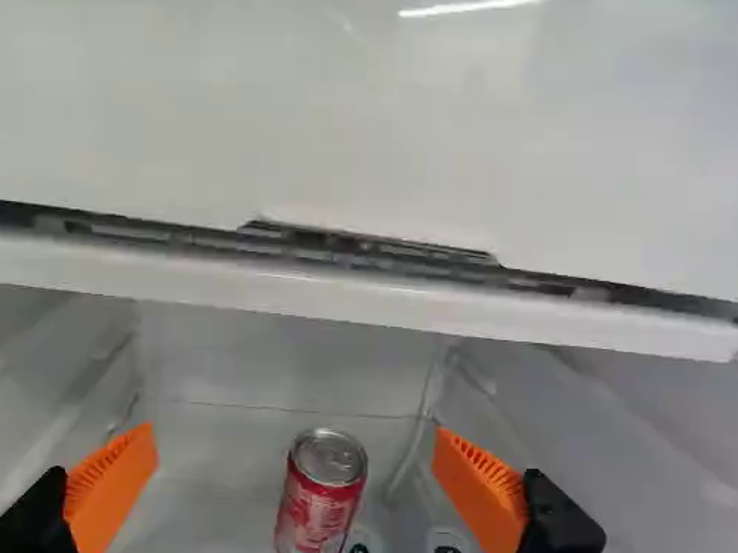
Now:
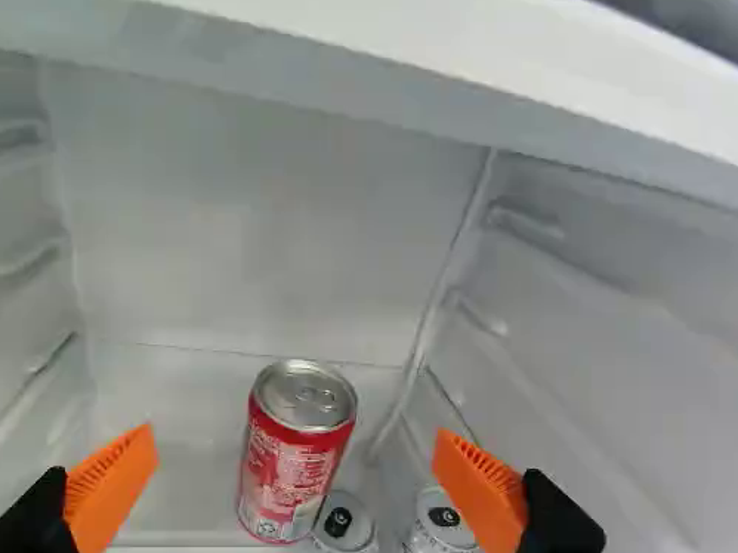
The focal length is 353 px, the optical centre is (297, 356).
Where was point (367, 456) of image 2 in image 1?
[385, 498]
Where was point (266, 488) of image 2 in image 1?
[300, 528]
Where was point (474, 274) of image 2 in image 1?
[470, 340]
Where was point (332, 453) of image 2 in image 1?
[350, 501]
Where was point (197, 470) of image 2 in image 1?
[234, 510]
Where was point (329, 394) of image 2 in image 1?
[347, 455]
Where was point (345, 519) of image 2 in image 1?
out of view
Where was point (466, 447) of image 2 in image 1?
on the gripper
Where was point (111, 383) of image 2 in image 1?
[164, 433]
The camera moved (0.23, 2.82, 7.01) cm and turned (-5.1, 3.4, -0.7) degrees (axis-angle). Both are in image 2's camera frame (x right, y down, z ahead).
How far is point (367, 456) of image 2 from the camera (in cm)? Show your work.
Same point in image 1: (385, 498)
Lens distortion: small
Without the rotation = (385, 498) rotated by (5.1, -3.4, 0.7) degrees = (359, 462)
Shift in x = 359 − 367 = -8 px, too small to triangulate
Depth ≈ 47.2 cm
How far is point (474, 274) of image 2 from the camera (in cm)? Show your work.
Same point in image 1: (470, 340)
Lens distortion: small
Without the rotation = (470, 340) rotated by (5.1, -3.4, 0.7) degrees = (446, 311)
Shift in y = 311 − 274 = 37 px
Pixels from centre = 311 − 356 = -45 px
Depth = (focal length × move down − pixels from centre × move ahead) / shift = (353 × 2.82 − (-45) × 7.01) / 37 = (995.46 − (-315.45)) / 37 = 1310.91 / 37 = 35.4 cm
